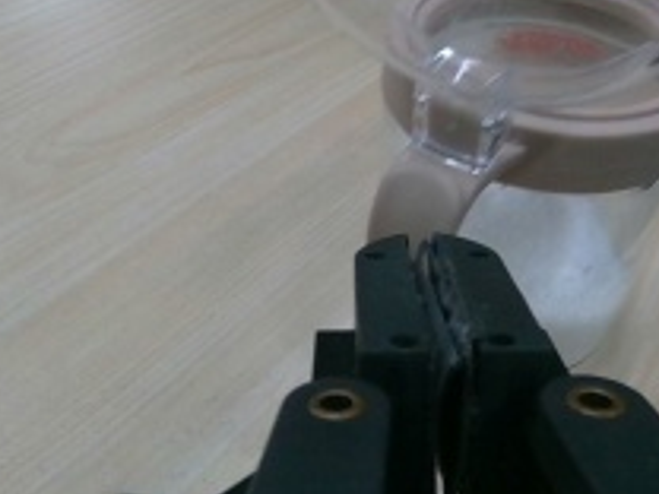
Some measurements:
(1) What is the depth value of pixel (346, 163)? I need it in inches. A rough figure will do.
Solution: The camera sees pixel (346, 163) at a depth of 11 in.
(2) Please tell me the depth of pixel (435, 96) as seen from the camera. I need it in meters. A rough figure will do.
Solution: Pixel (435, 96) has a depth from the camera of 0.13 m.
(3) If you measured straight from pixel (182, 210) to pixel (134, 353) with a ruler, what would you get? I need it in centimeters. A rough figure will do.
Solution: The real-world distance between pixel (182, 210) and pixel (134, 353) is approximately 6 cm.
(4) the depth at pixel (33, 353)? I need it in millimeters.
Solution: Pixel (33, 353) is at a depth of 211 mm.
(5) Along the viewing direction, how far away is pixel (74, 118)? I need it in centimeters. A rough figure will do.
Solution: From where the picture was taken, pixel (74, 118) is about 29 cm away.
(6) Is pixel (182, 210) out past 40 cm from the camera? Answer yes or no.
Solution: No.
